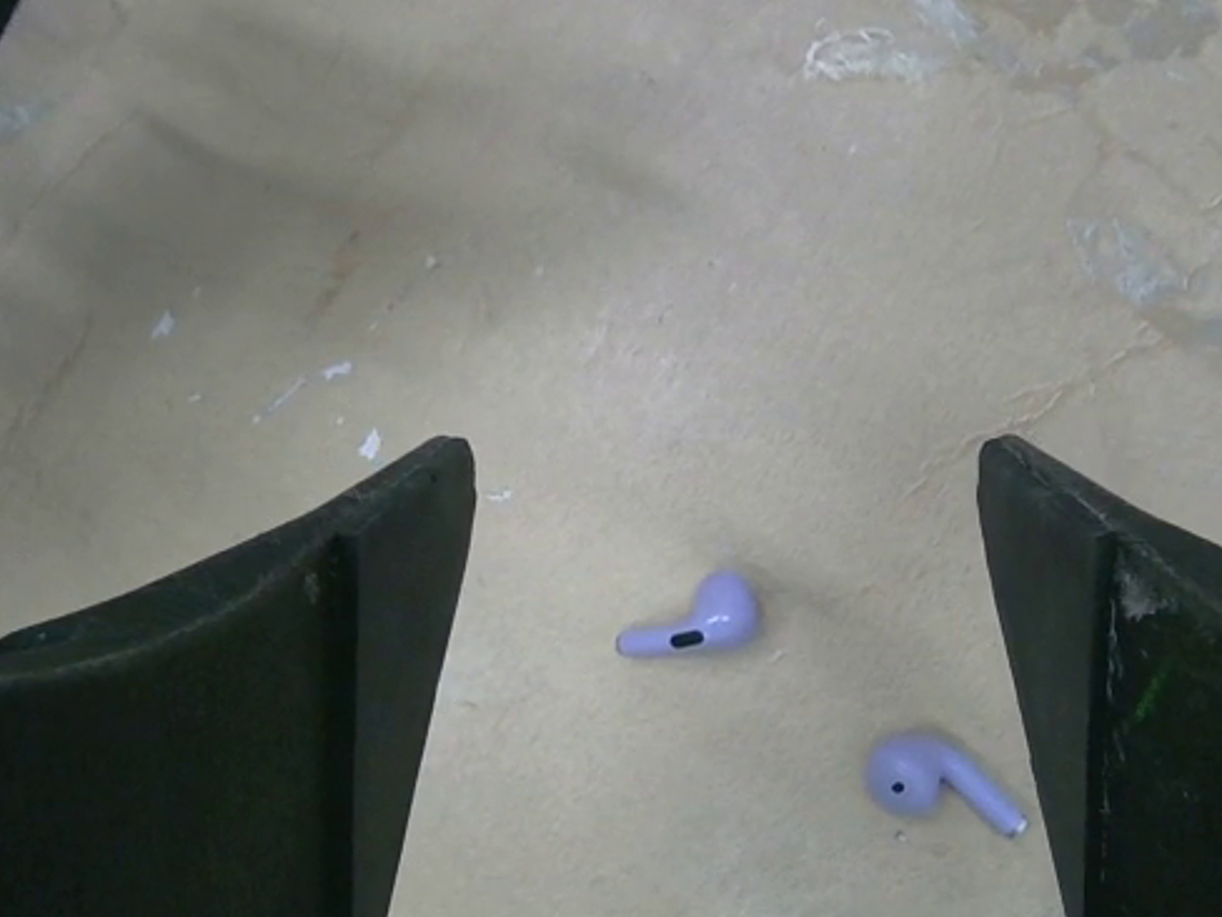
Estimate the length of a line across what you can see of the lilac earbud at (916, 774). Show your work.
Real size ≈ 2.9 cm
Edge pixels: (866, 764), (1004, 792)
Size in the image = sqrt((1004 - 866)^2 + (792 - 764)^2) = 141 px
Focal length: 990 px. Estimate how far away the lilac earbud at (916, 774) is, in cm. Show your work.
Distance = focal length * real size / size in the image = 990 * 2.9 / 141 = 20.4 cm
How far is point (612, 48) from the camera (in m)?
0.248
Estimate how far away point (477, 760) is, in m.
0.226
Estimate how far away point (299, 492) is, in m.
0.246
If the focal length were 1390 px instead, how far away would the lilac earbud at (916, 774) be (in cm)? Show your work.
Distance = focal length * real size / size in the image = 1390 * 2.9 / 141 = 28.6 cm
